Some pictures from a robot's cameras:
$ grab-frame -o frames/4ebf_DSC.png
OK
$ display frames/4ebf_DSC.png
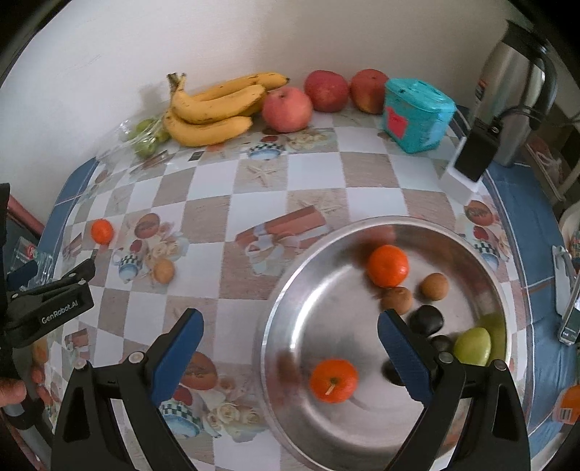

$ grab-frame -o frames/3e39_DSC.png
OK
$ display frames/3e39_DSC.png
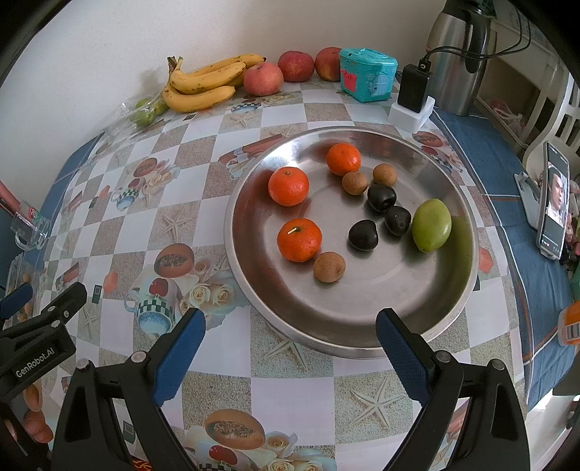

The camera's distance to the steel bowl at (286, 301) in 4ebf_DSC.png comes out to 17.4 centimeters.
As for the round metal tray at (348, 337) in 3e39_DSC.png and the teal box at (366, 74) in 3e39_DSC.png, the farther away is the teal box.
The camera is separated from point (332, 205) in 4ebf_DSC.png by 23.3 centimeters.
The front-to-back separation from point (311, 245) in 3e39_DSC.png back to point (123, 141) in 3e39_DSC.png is 17.9 centimeters.
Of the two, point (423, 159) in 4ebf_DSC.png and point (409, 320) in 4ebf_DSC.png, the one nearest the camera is point (409, 320) in 4ebf_DSC.png.
